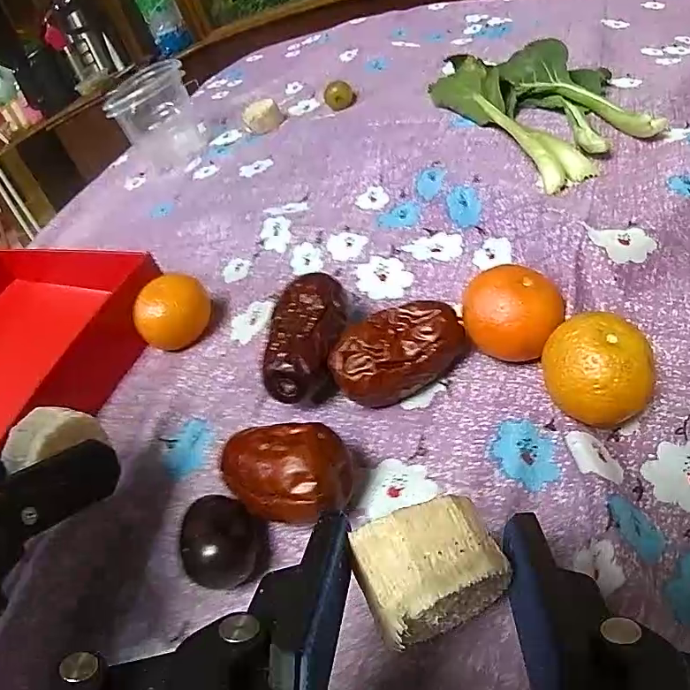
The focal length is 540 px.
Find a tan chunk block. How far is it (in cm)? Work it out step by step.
Location: (428, 566)
Edges: (364, 596), (492, 538)
Size in pixels = √((492 − 364)² + (596 − 538)²) = 141 px
Actual size ≈ 2.9 cm
Depth = focal length × actual size ÷ size in pixels = 540 × 2.9 ÷ 141 = 11.1 cm
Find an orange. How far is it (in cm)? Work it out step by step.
Location: (599, 367)
Edges: (598, 312), (598, 427)
Size in pixels = 427 − 312 = 115 px
Actual size ≈ 3.2 cm
Depth = focal length × actual size ÷ size in pixels = 540 × 3.2 ÷ 115 = 15.0 cm
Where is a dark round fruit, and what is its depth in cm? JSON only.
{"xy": [221, 538], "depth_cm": 14.1}
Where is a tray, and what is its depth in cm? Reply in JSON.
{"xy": [34, 327], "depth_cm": 28.7}
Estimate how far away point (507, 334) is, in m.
0.165
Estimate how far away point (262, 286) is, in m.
0.246
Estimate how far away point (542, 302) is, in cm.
16.3
